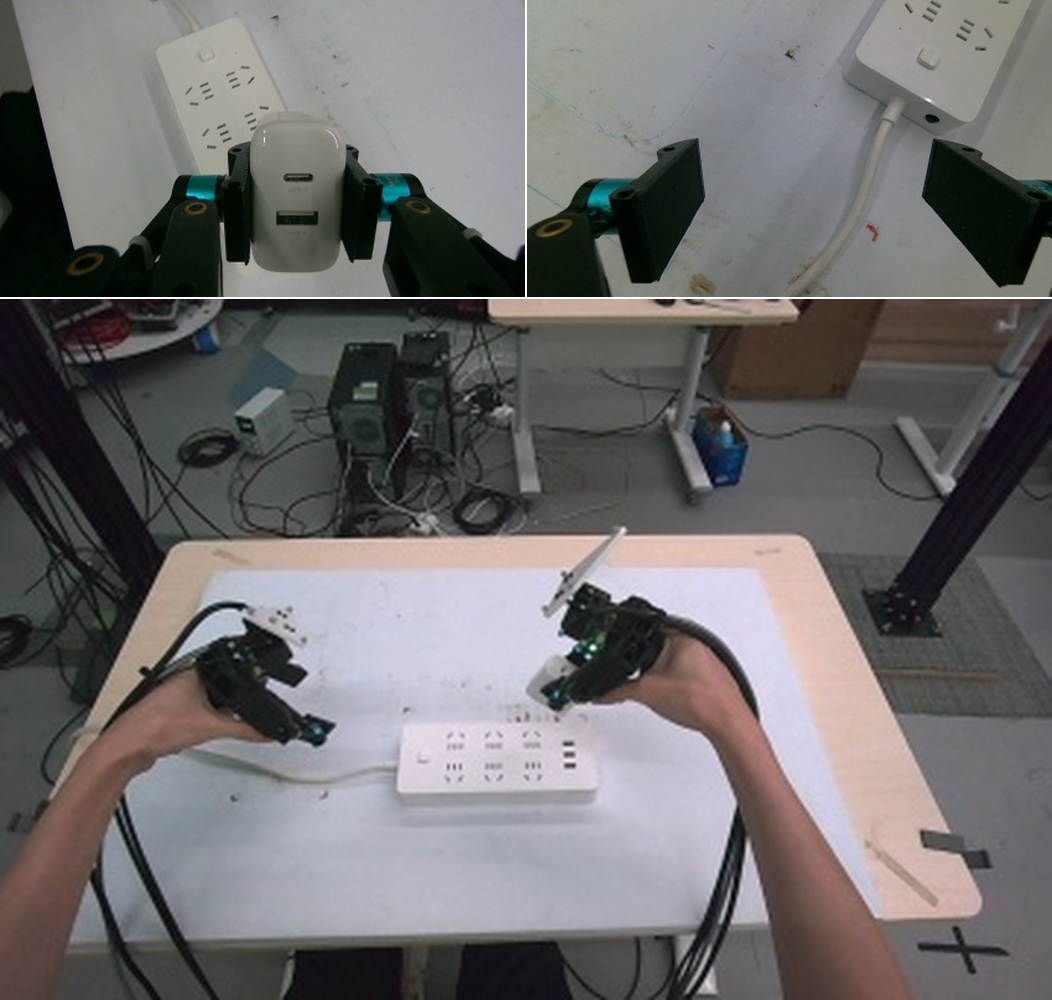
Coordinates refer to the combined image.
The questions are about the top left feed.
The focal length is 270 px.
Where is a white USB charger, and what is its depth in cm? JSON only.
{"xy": [295, 191], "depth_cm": 8.7}
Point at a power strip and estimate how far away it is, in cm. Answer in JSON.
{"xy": [219, 93], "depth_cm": 23.5}
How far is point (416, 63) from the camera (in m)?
0.269
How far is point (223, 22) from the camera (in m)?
0.251
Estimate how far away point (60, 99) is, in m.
0.268
